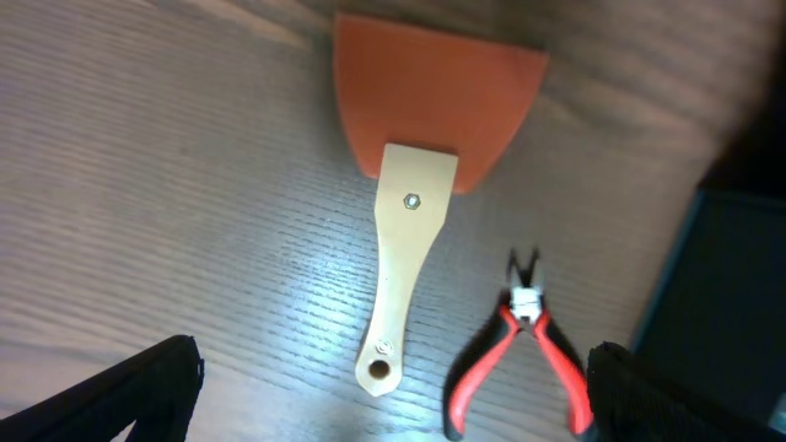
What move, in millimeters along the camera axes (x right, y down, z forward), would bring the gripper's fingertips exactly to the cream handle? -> (11, -57, 84)
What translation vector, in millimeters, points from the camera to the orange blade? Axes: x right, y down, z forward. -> (18, -59, 177)
